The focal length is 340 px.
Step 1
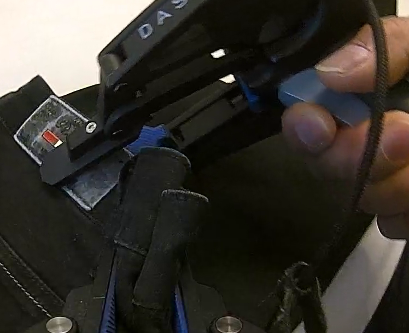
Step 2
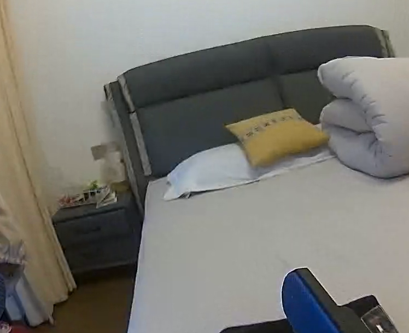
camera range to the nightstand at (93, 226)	186.5 cm
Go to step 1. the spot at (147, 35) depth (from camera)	12.5 cm
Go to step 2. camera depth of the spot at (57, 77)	189.8 cm
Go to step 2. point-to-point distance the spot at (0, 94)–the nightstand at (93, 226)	90.8 cm
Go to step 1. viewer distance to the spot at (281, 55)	13.6 cm
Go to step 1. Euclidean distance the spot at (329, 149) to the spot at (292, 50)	4.3 cm
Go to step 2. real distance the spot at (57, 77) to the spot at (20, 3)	56.9 cm
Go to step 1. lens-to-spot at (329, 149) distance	13.6 cm
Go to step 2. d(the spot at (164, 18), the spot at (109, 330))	181.8 cm
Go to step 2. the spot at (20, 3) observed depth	175.5 cm
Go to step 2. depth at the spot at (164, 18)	197.4 cm
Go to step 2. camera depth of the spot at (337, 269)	75.3 cm
